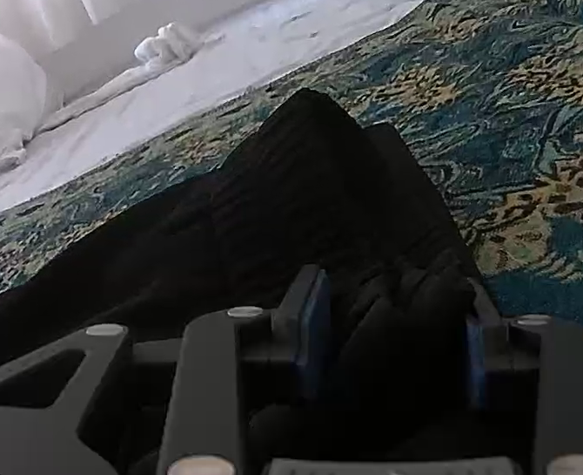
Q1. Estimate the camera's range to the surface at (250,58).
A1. 846 mm

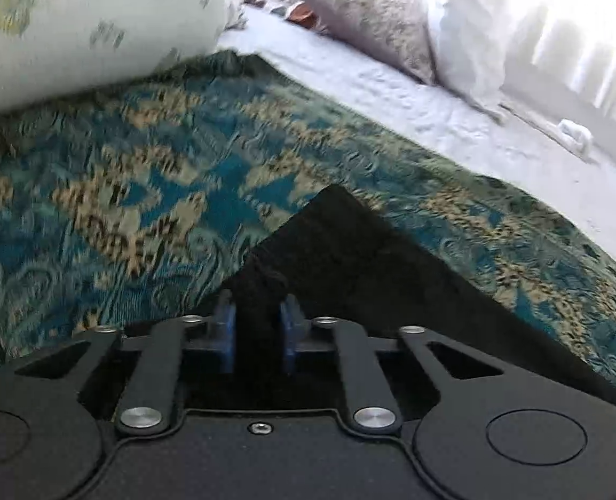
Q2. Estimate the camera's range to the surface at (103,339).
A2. 85 mm

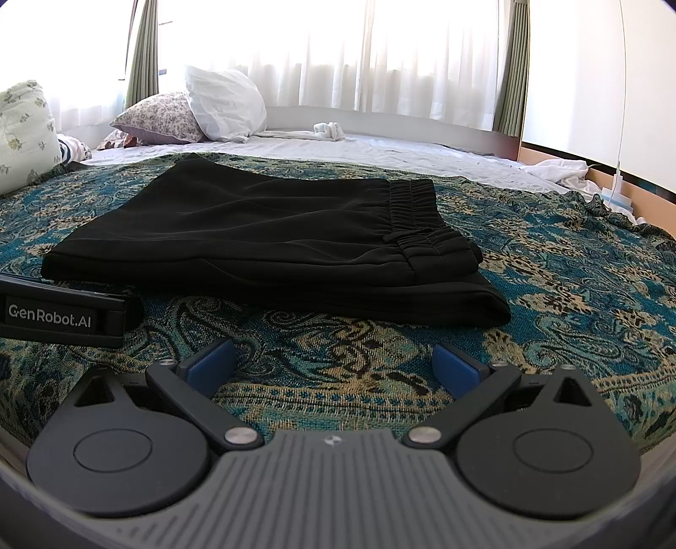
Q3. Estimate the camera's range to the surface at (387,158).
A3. 814 mm

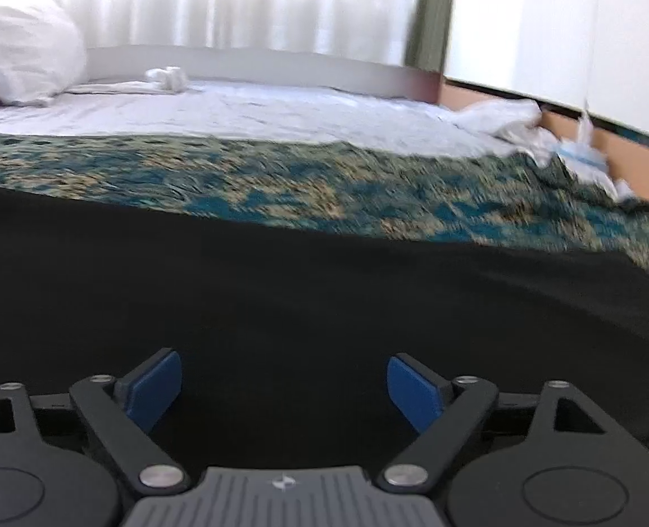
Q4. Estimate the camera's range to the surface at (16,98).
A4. 783 mm

